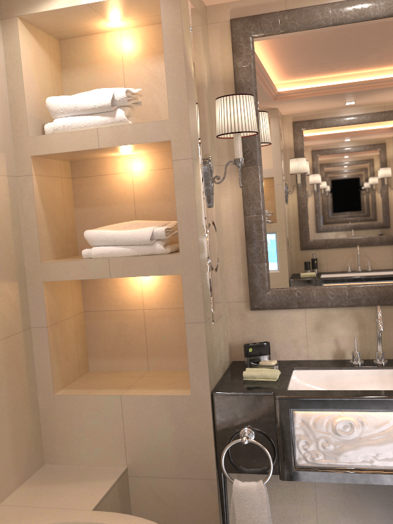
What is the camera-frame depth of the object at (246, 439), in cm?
234.8
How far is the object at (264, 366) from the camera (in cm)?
265.0
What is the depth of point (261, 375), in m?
2.53
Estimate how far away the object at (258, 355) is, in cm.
274.5
